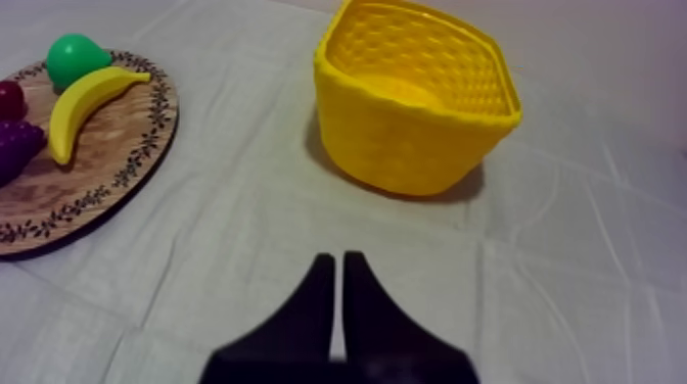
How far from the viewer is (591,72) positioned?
1.947 feet

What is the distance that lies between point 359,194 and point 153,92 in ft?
0.80

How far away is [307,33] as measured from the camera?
1.748ft

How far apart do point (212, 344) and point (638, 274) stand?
44.2 cm

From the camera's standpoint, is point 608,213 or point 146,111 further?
point 608,213

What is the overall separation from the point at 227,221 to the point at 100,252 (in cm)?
10.8

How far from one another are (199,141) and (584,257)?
1.332 feet

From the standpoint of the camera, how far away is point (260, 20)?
0.54 m

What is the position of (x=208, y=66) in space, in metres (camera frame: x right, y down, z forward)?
(-0.176, -0.152, 0.436)

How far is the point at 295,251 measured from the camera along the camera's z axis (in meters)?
0.30

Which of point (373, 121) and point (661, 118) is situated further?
point (661, 118)

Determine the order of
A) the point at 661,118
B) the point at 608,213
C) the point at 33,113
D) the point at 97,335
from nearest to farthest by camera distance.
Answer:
the point at 97,335 → the point at 33,113 → the point at 608,213 → the point at 661,118

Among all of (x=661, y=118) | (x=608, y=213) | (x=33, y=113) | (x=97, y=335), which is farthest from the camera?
(x=661, y=118)

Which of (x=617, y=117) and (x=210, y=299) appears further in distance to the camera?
(x=617, y=117)

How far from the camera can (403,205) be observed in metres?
0.36

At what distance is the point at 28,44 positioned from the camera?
0.41 metres

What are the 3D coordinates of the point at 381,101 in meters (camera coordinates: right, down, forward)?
(0.019, -0.065, 0.277)

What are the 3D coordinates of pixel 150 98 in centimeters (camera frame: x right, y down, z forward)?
(-21.3, -9.9, 36.7)

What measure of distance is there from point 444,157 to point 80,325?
0.31 m

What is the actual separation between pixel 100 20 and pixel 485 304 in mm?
633

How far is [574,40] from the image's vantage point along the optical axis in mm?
564

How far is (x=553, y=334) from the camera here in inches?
11.70

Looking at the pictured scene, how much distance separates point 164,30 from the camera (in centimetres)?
47.8
